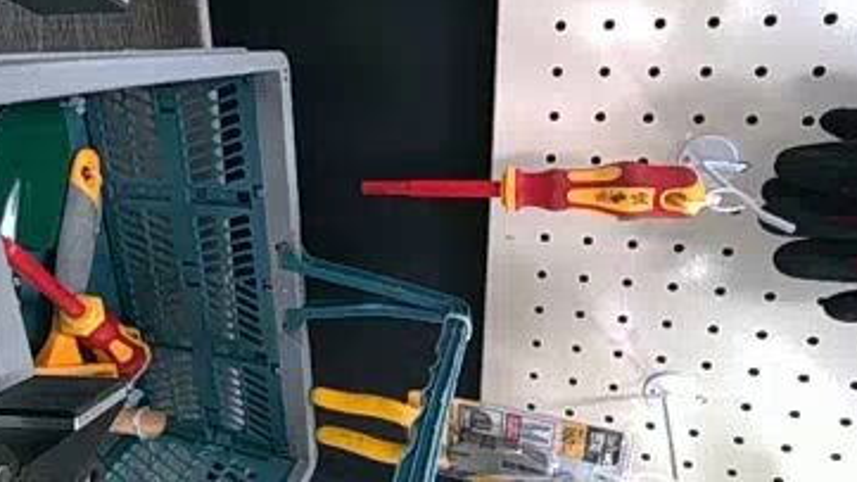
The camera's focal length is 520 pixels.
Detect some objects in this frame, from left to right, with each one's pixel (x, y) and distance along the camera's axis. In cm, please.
gray orange handled tool: [77, 243], 32.2 cm
red yellow screwdriver: [86, 319], 30.3 cm
green plastic basket: [186, 226], 34.9 cm
yellow handled pliers: [402, 414], 36.5 cm
red yellow screwdriver: [620, 188], 26.1 cm
metal pegboard hook: [663, 385], 37.1 cm
metal pegboard hook: [715, 160], 32.3 cm

